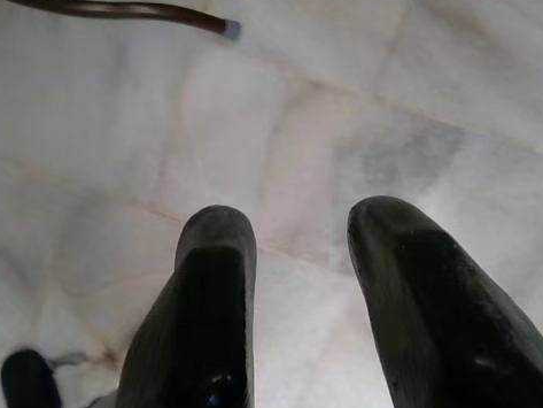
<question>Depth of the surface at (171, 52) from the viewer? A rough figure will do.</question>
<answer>The camera sees the surface at (171, 52) at a depth of 69 cm.</answer>
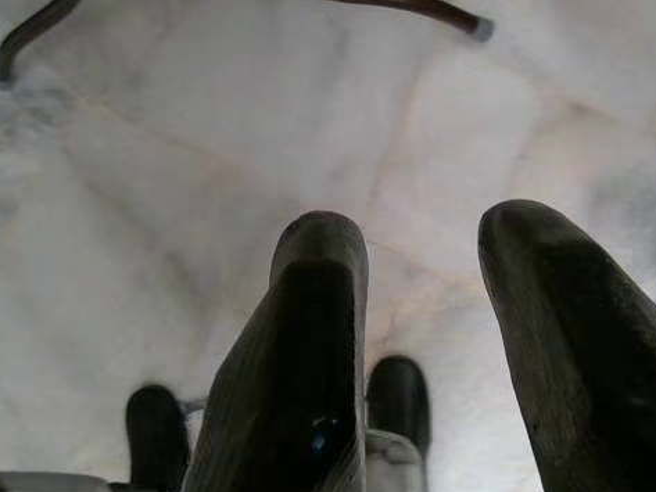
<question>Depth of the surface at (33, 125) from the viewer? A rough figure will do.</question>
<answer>The camera sees the surface at (33, 125) at a depth of 77 cm.</answer>
